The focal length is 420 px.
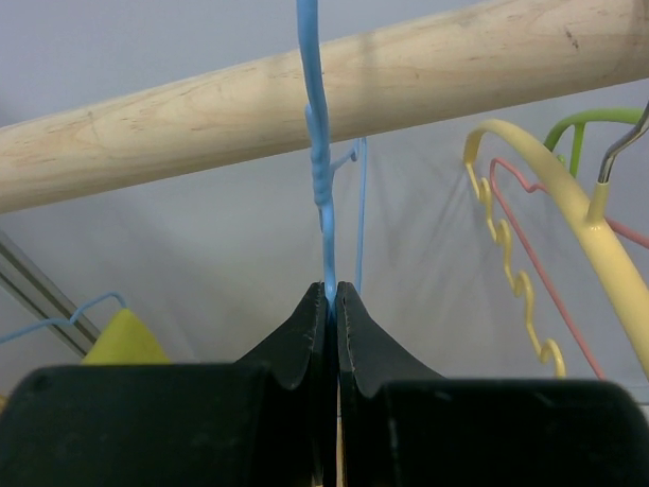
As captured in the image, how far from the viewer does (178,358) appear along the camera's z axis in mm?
627

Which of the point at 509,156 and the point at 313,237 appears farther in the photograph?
the point at 313,237

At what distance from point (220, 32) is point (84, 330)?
1.524ft

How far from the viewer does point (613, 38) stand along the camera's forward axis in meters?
0.092

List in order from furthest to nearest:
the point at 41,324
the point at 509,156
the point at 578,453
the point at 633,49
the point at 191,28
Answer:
the point at 41,324 > the point at 509,156 > the point at 191,28 > the point at 633,49 > the point at 578,453

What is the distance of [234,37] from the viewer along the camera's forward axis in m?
0.319

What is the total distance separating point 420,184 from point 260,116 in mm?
298

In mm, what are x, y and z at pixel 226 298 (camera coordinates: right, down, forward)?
(-124, 70, 526)

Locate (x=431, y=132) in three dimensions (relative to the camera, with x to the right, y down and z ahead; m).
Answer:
(0.092, -0.096, 0.354)

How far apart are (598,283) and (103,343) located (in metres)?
0.520

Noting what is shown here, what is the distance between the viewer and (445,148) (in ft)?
1.191

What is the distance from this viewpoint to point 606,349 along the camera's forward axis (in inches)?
20.72

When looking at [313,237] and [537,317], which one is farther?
[537,317]

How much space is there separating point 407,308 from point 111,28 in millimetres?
411

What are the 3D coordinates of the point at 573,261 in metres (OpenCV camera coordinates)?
(0.267, 0.019, 0.437)

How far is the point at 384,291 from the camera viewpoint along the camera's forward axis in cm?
49.2

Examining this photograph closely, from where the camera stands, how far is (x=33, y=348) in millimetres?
534

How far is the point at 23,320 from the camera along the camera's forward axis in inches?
20.59

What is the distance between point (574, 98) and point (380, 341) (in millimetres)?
314

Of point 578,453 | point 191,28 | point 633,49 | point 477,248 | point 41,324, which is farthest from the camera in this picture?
point 41,324

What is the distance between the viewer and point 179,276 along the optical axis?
507 millimetres

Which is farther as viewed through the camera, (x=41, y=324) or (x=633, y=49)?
(x=41, y=324)

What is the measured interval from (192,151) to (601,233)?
13.4 cm
